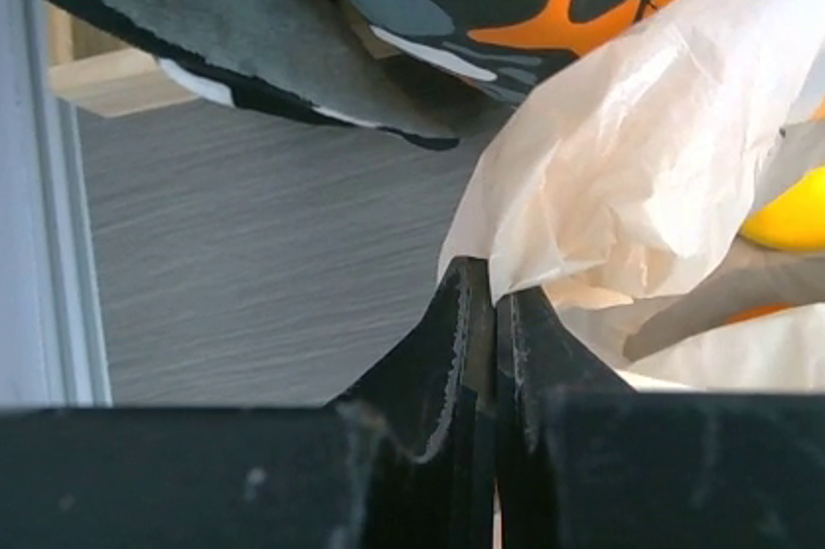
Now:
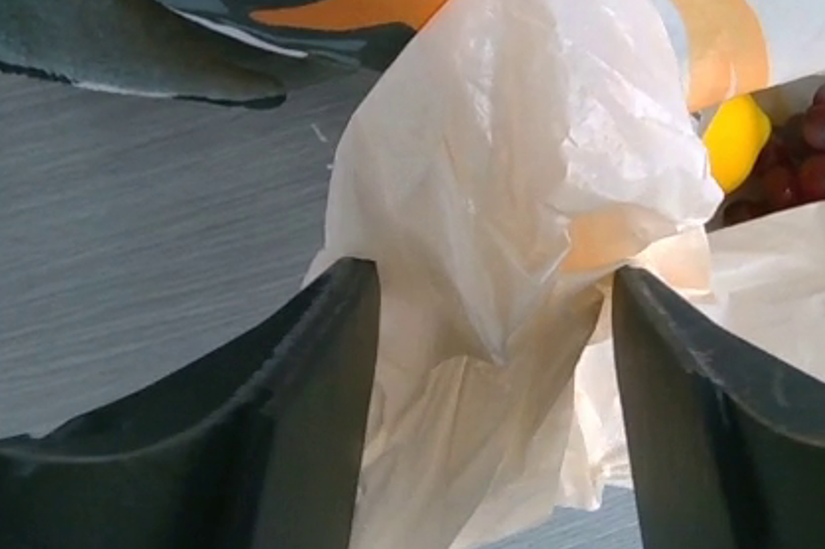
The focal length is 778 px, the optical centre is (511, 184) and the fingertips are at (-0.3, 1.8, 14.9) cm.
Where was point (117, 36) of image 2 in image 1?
[346, 75]
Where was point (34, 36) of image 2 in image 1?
[297, 69]
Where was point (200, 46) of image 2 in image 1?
[398, 90]
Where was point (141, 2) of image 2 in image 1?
[362, 51]
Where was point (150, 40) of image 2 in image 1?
[366, 80]
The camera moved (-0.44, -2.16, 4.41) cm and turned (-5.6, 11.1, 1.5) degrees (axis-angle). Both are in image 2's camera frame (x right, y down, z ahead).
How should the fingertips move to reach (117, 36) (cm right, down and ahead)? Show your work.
In image 1: (346, 75)
Lens distortion: too large to triangulate
Depth by eye ≈ 19.7 cm
Right of the camera = (x - centre x) * depth / focal length = (117 - 511) * 19.7 / 778 = -10.0 cm
Down from the camera = (y - centre y) * depth / focal length = (36 - 184) * 19.7 / 778 = -3.7 cm
Offset = (right, down, depth) - fingertips = (-10.0, -3.7, 19.7) - (-0.3, 1.8, 14.9) = (-9.7, -5.5, 4.8) cm
Is that point where the fingertips would close? no
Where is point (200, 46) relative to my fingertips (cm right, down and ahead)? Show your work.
In image 1: (398, 90)
Lens distortion: small
With the camera's turn undone = (398, 90) rotated by (5.6, -11.1, -1.5) degrees = (230, 10)
Disparity in y = 10 - 46 = -36 px
Pixels from centre = 10 - 184 = -174 px
Depth = (focal length * move down - pixels from centre * move ahead) / disparity = (778 * (-2.16) - (-174) * 4.41) / (-36) = (-1680.48 - (-767.34)) / (-36) = -913.14 / (-36) = 25.4 cm
Right of the camera = (x - centre x) * depth / focal length = (200 - 511) * 25.4 / 778 = -10.2 cm
Down from the camera = (y - centre y) * depth / focal length = (46 - 184) * 25.4 / 778 = -4.5 cm
Offset = (right, down, depth) - fingertips = (-10.2, -4.5, 25.4) - (-0.3, 1.8, 14.9) = (-9.9, -6.3, 10.5) cm
Is that point where the fingertips would close? no
